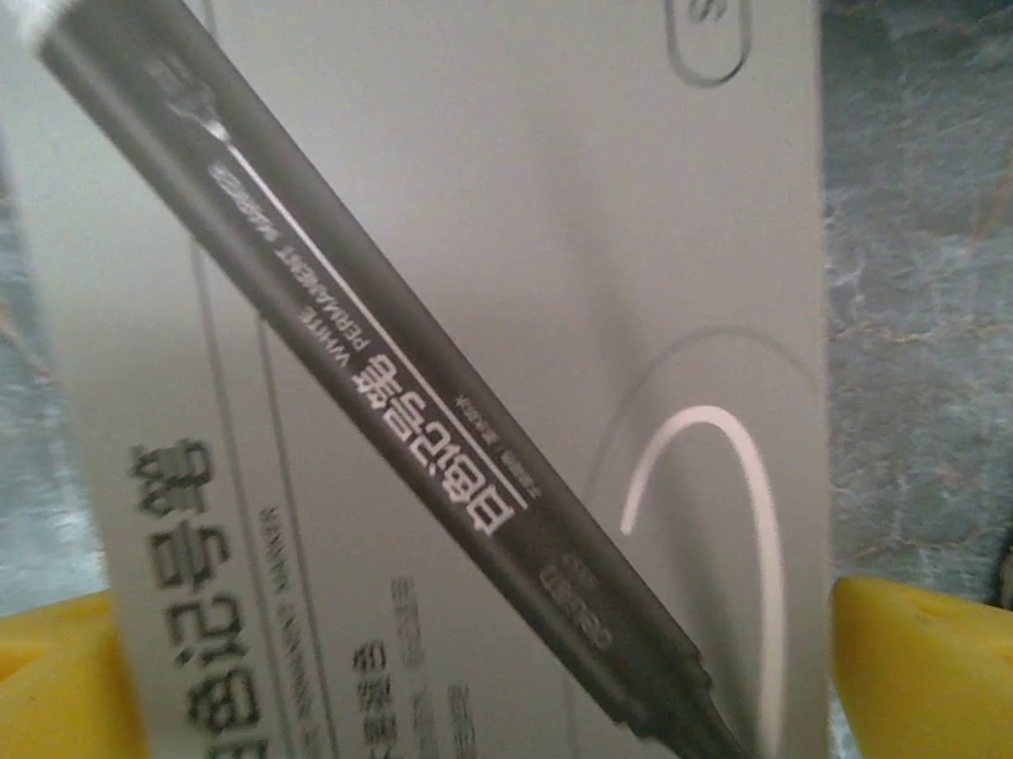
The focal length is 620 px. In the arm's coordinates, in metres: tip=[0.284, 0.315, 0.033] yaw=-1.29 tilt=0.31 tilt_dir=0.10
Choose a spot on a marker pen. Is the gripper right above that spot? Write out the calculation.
Marker pen: pixel (396, 380)
Where the gripper would land: (515, 606)
Offset right in the picture ≈ -0.014 m
Offset up in the picture ≈ 0.038 m
Picture right, in the arm's axes = (cos(yaw), sin(yaw)) = (cos(-1.29), sin(-1.29)) = (0.277, -0.961)
Picture up, in the arm's axes = (-sin(yaw), cos(yaw)) = (0.961, 0.277)
Move = offset right * picture right + offset up * picture up = -0.014 * (0.277, -0.961) + 0.038 * (0.961, 0.277) = (0.033, 0.024) m
Goal = tip + move = (0.284, 0.315) + (0.033, 0.024) = (0.317, 0.339) m
Distance to move = sqrt(0.033^2 + 0.024^2) = 0.041 m
Lined up (within 0.02 m)? 0.041 >= 0.02, so no
